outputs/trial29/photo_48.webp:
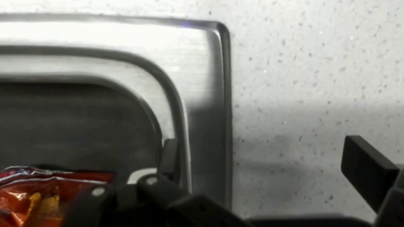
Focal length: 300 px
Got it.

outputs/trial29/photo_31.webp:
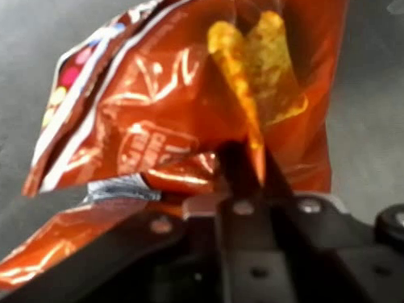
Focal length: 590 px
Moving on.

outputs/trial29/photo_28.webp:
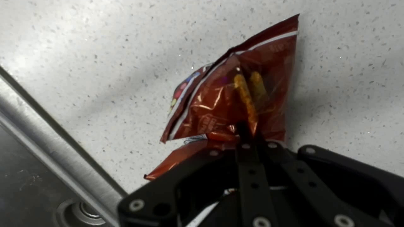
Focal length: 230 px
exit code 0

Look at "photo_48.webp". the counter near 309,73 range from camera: 20.5 cm
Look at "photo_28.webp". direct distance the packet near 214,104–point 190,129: 2.3 cm
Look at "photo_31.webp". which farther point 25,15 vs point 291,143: point 25,15
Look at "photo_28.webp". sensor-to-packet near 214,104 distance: 13.8 cm
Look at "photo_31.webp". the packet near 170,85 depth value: 14.0 cm
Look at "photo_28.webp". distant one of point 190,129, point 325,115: point 325,115
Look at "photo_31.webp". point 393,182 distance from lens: 29.3 cm
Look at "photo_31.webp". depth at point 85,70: 15.2 cm
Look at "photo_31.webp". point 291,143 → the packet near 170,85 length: 3.7 cm
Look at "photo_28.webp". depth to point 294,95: 20.7 cm
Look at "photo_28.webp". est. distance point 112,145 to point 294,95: 17.9 cm
